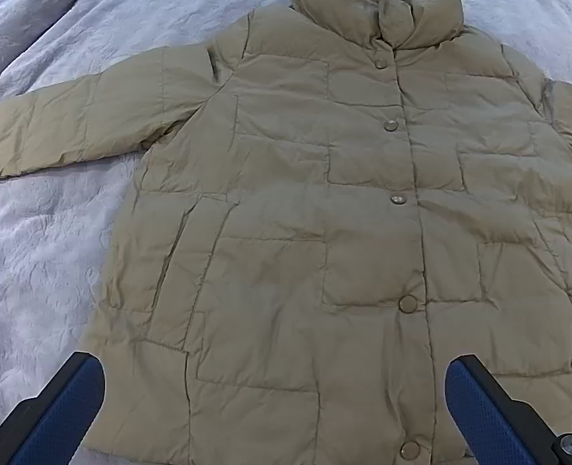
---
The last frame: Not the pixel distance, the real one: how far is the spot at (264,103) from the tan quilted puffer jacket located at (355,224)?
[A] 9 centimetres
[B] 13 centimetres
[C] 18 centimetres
[C] 18 centimetres
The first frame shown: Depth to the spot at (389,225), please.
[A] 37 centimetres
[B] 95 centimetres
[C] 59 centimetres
[A] 37 centimetres
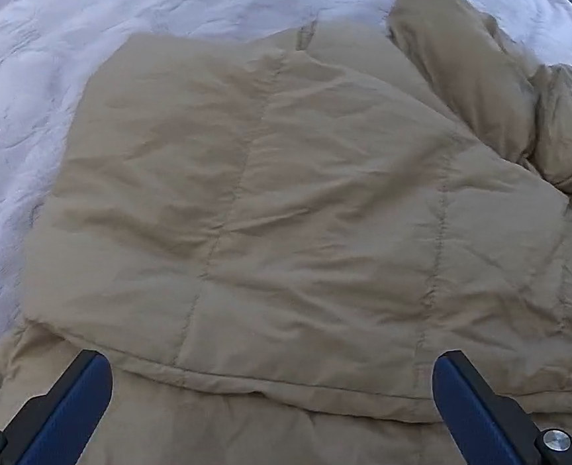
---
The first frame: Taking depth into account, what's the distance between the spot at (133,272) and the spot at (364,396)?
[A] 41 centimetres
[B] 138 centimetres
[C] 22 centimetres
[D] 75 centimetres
[C] 22 centimetres
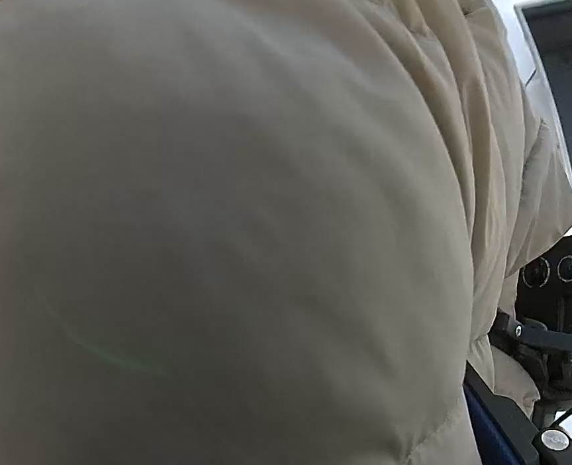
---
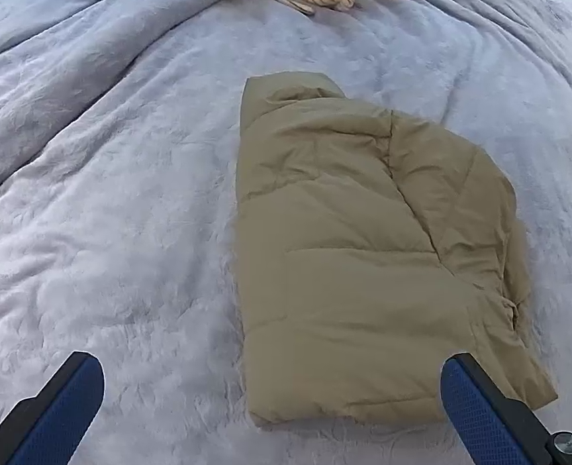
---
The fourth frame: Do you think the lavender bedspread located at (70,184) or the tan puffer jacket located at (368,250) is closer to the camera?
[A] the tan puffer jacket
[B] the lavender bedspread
[A] the tan puffer jacket
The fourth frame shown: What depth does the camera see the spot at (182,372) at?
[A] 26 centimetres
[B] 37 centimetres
[B] 37 centimetres
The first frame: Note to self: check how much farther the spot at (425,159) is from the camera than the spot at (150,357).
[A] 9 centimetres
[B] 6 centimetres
[A] 9 centimetres
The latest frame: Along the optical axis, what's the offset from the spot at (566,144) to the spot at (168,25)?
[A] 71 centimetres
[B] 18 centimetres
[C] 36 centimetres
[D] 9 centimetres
[D] 9 centimetres
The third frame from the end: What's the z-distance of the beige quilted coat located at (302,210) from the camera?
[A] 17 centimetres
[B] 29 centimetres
[A] 17 centimetres
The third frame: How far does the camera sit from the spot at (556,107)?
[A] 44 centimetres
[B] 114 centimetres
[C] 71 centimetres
[B] 114 centimetres
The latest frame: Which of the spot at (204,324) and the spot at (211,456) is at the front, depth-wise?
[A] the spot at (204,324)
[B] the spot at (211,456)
[B] the spot at (211,456)
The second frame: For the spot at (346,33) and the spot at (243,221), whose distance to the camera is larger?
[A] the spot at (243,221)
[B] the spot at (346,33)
[B] the spot at (346,33)
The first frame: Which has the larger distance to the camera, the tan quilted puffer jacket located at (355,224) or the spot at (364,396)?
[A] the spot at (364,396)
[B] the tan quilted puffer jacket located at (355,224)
[B] the tan quilted puffer jacket located at (355,224)
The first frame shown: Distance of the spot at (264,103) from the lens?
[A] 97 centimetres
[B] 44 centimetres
[B] 44 centimetres
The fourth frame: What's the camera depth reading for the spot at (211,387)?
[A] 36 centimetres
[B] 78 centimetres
[A] 36 centimetres
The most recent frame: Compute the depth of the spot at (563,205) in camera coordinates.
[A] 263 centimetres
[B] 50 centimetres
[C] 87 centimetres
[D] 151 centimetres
[B] 50 centimetres
